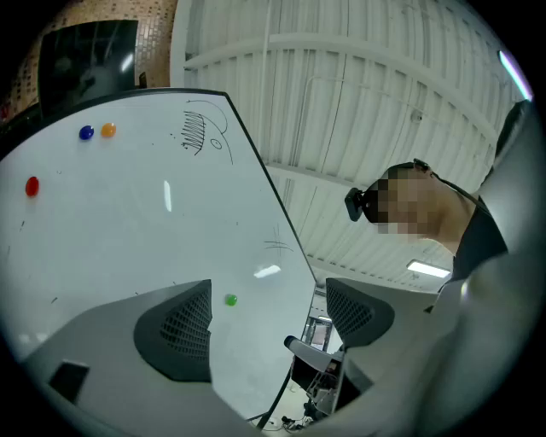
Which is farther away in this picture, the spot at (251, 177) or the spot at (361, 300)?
spot at (251, 177)
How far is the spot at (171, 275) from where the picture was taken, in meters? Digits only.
0.200
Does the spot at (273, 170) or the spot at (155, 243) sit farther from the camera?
spot at (273, 170)
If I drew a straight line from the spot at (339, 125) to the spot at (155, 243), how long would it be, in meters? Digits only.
1.669
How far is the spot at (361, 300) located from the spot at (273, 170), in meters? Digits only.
1.656
